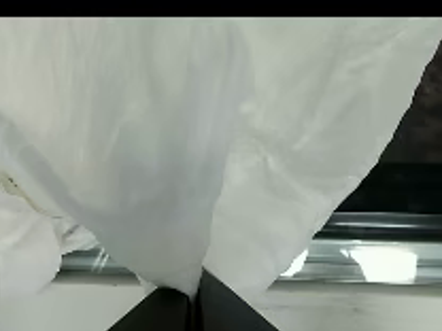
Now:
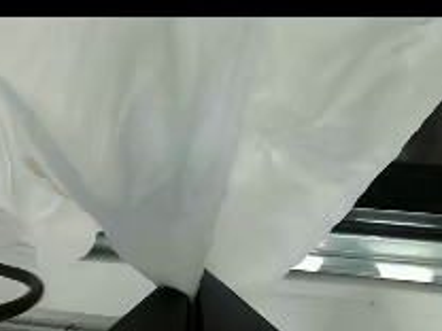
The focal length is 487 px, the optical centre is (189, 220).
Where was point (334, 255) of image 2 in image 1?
[316, 262]
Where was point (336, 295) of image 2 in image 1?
[319, 303]
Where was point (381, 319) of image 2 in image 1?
[366, 324]
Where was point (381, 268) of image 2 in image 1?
[365, 272]
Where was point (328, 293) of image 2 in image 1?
[311, 302]
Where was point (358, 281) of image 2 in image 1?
[340, 287]
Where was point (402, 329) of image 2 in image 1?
out of view
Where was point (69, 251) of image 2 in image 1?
[36, 275]
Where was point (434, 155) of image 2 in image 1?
[411, 155]
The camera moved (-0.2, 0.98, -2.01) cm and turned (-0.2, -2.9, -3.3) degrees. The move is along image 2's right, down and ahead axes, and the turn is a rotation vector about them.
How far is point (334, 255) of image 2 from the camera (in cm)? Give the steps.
Match in image 1: (316, 262)
Lens distortion: small
With the camera's turn undone = (316, 262) rotated by (0.2, 2.9, 3.3) degrees = (340, 269)
Shift in y = 269 - 255 = 14 px
Pixels from centre = 269 - 220 = 49 px
Depth = (focal length * move down - pixels from centre * move ahead) / shift = (487 * 0.98 - 49 * (-2.01)) / 14 = (477.26 - (-98.49)) / 14 = 575.75 / 14 = 41.1 cm
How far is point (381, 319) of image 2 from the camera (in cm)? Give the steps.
Match in image 1: (366, 324)
Lens distortion: small
With the camera's turn undone = (366, 324) rotated by (0.2, 2.9, 3.3) degrees = (388, 335)
Shift in y = 335 - 319 = 16 px
Pixels from centre = 335 - 220 = 115 px
Depth = (focal length * move down - pixels from centre * move ahead) / shift = (487 * 0.98 - 115 * (-2.01)) / 16 = (477.26 - (-231.15)) / 16 = 708.41 / 16 = 44.3 cm
